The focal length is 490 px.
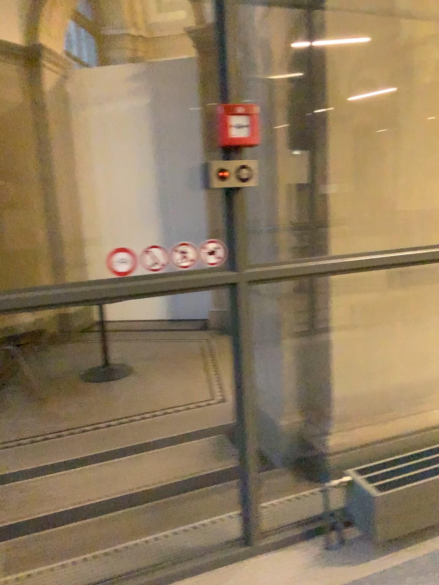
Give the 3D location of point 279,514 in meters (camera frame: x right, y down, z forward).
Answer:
(0.26, 0.98, 2.09)

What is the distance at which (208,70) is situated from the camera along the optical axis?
168 cm

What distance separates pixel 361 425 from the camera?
102 inches

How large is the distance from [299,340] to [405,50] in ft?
5.05

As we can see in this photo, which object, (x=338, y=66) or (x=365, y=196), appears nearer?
(x=338, y=66)

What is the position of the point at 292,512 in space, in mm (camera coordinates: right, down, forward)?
(320, 974, 2092)

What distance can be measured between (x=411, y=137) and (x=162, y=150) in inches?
58.2

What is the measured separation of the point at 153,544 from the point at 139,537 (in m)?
0.08

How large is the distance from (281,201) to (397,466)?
1.34m

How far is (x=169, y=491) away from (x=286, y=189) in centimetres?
155

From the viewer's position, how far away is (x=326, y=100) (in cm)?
229

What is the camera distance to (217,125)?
5.46ft

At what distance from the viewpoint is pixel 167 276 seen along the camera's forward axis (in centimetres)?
170

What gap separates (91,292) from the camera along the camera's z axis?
161cm

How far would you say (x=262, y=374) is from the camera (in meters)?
2.29

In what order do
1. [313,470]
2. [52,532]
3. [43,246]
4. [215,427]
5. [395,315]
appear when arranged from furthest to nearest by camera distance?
[395,315], [313,470], [52,532], [215,427], [43,246]

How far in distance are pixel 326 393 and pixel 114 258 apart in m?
1.43

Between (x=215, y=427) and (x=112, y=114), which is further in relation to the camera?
(x=215, y=427)

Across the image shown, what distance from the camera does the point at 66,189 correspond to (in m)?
1.56

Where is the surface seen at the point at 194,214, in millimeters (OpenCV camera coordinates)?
(-86, -254, 1731)

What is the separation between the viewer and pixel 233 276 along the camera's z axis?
1810mm

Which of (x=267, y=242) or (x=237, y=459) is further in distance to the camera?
(x=267, y=242)

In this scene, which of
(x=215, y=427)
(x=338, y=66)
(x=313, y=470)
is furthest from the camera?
(x=313, y=470)
